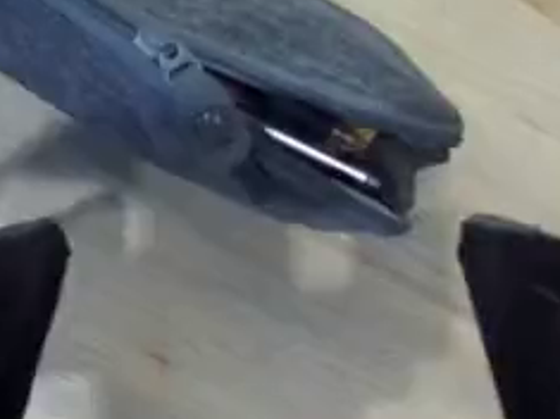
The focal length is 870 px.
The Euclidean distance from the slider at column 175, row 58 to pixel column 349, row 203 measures 9.3cm.
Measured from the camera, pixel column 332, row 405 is 38.0cm away.
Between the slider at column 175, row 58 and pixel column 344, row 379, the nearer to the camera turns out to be the slider at column 175, row 58.
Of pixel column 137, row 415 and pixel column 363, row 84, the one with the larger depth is pixel column 137, row 415.
